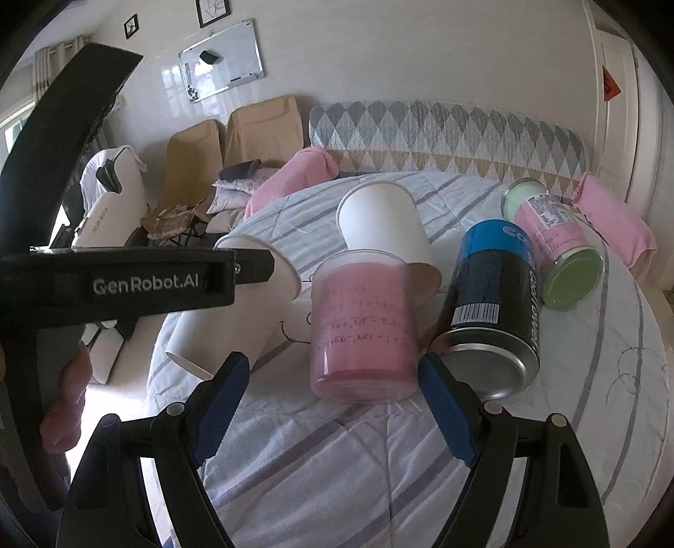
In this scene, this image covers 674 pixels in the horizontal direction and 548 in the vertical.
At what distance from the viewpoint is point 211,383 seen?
0.272 ft

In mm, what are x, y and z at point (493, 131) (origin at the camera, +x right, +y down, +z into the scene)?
(783, -766, 913)

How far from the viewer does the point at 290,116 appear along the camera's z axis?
1.175 m

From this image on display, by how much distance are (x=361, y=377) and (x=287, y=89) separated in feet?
5.170

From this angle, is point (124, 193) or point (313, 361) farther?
point (124, 193)

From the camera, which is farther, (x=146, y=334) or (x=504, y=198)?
(x=146, y=334)

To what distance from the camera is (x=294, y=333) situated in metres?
0.186

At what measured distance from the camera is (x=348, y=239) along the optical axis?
0.199m

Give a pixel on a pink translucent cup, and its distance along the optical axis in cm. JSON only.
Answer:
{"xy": [362, 329], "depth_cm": 11.7}

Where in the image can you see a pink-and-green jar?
(556, 245)

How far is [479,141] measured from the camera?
3.149ft

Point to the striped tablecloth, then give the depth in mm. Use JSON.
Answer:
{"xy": [337, 455], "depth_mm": 119}

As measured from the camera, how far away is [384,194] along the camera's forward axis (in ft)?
0.617

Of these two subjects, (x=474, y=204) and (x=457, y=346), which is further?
(x=474, y=204)

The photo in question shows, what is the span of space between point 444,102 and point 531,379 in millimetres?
1458

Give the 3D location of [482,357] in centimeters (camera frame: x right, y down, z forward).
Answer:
(6.9, 3.2, 10.4)

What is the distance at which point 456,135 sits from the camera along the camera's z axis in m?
0.980

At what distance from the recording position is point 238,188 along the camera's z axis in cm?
117.2

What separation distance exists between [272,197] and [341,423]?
0.786 meters

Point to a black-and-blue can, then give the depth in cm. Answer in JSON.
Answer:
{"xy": [492, 312], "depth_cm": 10.3}

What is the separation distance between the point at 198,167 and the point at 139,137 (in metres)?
0.826
